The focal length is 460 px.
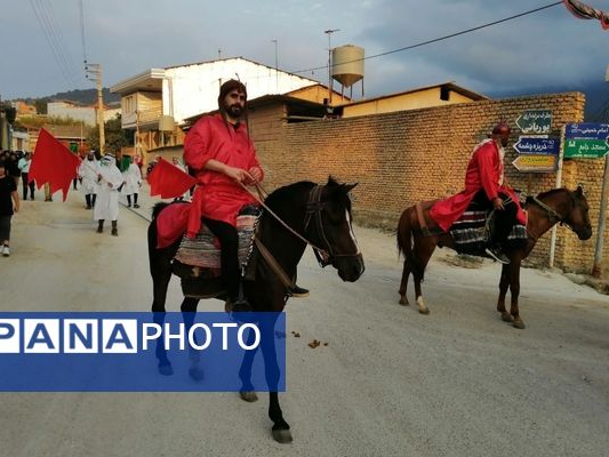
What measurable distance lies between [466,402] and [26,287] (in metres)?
6.08

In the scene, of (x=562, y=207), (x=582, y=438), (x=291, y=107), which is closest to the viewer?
(x=582, y=438)

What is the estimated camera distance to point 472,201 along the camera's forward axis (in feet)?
20.8

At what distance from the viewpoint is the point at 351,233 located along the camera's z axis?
10.3 ft

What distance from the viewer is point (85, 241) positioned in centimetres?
1052

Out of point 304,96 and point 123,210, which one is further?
point 304,96

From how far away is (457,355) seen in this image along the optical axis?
4900 mm

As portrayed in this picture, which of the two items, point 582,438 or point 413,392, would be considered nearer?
point 582,438

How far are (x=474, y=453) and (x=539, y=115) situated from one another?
8528mm

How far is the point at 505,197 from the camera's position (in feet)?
20.2

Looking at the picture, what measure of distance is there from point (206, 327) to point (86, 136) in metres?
58.9

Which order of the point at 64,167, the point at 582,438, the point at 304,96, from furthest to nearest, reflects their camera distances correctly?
1. the point at 304,96
2. the point at 64,167
3. the point at 582,438

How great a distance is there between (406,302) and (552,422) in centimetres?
327

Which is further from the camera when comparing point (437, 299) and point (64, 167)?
point (437, 299)

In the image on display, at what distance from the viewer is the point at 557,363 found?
188 inches

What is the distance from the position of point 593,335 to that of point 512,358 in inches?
66.2

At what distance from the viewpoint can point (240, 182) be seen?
3.39m

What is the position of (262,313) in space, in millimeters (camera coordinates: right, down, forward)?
(-311, 627, 3415)

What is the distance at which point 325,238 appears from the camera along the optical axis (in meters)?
3.14

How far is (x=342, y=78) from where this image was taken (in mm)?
24028

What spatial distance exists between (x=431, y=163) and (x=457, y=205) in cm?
670

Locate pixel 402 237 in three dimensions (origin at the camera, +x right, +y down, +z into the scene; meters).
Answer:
(1.49, 0.13, 7.03)

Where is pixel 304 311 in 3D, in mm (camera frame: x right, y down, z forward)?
(1, 1112, 6223)
